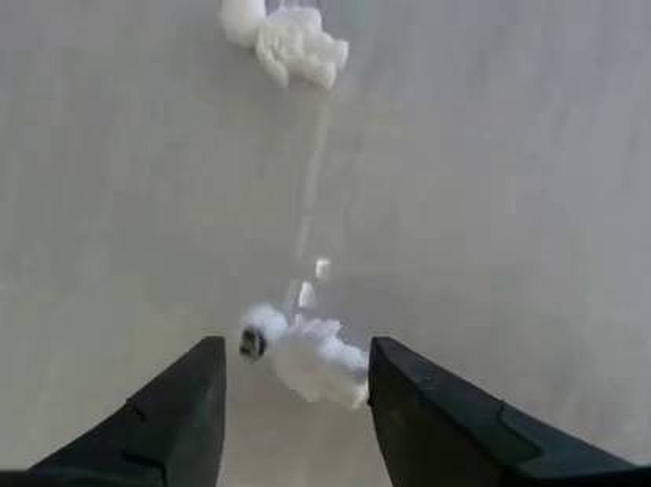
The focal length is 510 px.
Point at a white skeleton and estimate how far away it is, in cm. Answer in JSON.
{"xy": [302, 349], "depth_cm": 12.0}
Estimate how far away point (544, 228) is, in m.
0.120
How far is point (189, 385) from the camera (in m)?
0.081
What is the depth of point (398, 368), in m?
0.090
